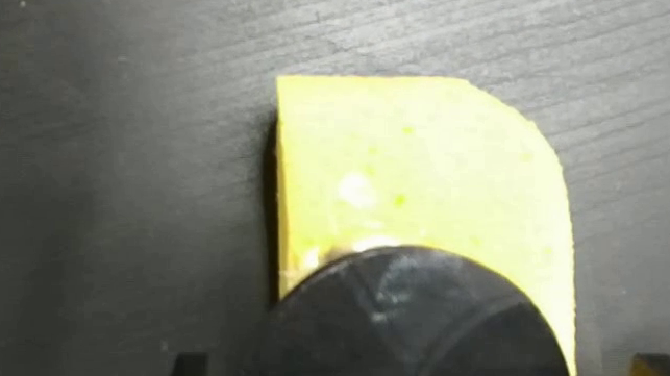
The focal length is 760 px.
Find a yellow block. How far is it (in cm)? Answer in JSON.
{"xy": [418, 165], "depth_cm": 19.0}
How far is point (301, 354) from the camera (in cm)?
15.7
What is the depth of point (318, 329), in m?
0.157
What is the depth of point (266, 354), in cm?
15.7
